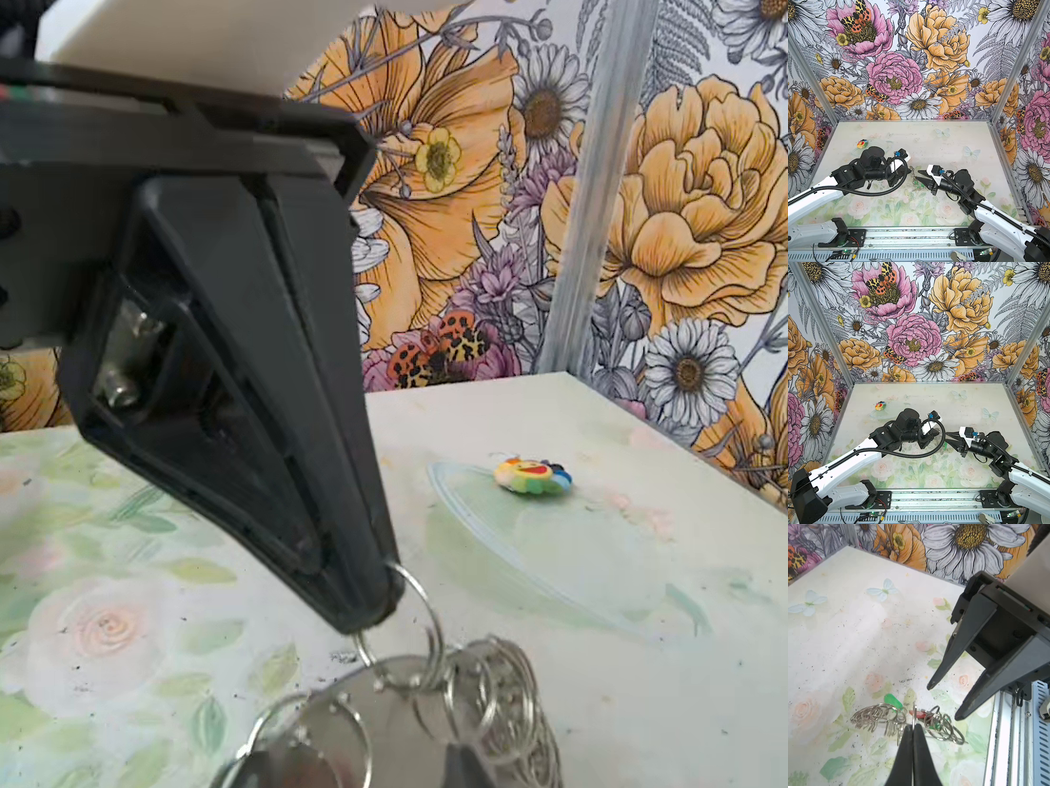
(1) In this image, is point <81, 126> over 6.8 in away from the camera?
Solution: no
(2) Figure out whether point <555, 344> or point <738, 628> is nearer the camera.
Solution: point <738, 628>
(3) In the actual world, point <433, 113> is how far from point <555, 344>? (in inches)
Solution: about 14.1 in
